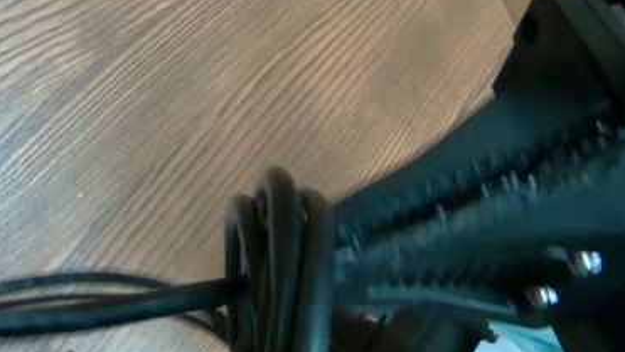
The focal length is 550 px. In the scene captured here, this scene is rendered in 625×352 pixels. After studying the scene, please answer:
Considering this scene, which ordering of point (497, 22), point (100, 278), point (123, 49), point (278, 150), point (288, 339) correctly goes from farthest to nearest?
1. point (497, 22)
2. point (278, 150)
3. point (123, 49)
4. point (100, 278)
5. point (288, 339)

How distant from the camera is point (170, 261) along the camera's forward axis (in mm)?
436

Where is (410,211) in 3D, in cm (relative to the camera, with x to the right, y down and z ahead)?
(2.2, 0.8, 12.4)

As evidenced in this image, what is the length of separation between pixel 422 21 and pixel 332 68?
0.553ft

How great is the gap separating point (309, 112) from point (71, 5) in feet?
0.766

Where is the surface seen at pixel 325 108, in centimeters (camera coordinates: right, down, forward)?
(1.3, -6.8, 55.5)

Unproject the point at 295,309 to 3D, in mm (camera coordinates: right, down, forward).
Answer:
(-3, 20, 82)

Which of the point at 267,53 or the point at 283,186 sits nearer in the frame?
the point at 283,186

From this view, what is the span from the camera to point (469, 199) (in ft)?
0.400

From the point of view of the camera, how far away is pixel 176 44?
459mm

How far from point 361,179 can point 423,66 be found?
0.583 ft

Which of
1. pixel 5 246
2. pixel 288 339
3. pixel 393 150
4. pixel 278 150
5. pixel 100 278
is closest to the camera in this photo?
pixel 288 339

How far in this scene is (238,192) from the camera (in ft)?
1.580

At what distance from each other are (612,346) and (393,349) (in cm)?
24.9

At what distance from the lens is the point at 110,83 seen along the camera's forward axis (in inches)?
16.51

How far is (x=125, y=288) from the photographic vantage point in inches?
16.19

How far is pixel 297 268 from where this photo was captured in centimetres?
8.5

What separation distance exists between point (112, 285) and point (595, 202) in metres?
0.365

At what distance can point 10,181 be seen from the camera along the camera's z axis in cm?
36.8

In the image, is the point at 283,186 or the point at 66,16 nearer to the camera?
the point at 283,186

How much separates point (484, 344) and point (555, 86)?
285 mm

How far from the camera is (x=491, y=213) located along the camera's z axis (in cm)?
11.8

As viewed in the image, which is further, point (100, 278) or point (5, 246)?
point (100, 278)
